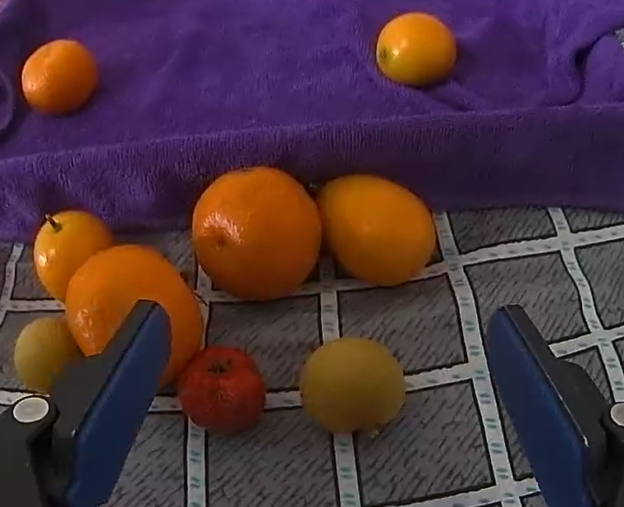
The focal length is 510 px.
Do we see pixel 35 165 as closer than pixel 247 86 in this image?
Yes

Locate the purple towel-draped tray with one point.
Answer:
(318,112)

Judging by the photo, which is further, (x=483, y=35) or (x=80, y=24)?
(x=80, y=24)

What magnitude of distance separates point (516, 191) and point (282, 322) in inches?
3.61

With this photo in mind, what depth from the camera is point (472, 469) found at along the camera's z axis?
126 mm

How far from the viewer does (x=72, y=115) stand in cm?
22.7

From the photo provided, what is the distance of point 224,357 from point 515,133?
114 mm

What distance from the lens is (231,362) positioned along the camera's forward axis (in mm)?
136

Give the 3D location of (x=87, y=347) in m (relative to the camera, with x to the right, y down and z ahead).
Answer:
(-0.062, 0.028, 0.131)

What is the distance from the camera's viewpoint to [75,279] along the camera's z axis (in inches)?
5.27

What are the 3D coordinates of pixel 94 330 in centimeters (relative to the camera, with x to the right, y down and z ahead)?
(-5.9, 2.2, 12.8)

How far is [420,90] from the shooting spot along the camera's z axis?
0.204m

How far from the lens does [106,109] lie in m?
0.226

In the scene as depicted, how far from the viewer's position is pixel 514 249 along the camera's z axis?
163 millimetres

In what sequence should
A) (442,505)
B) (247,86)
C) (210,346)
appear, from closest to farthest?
(442,505) → (210,346) → (247,86)

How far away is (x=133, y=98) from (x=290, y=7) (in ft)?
0.345

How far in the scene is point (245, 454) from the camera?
0.447 ft

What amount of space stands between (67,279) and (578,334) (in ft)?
0.537
